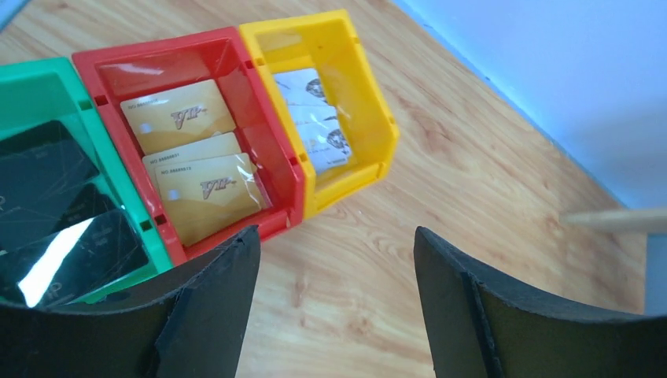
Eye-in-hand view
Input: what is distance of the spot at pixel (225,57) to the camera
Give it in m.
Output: Roughly 0.300 m from the viewpoint.
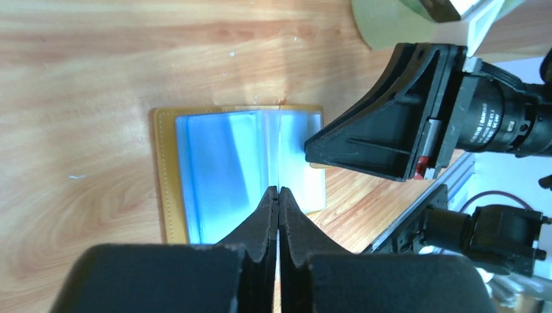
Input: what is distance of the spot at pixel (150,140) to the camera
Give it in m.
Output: Roughly 0.173 m from the viewpoint.
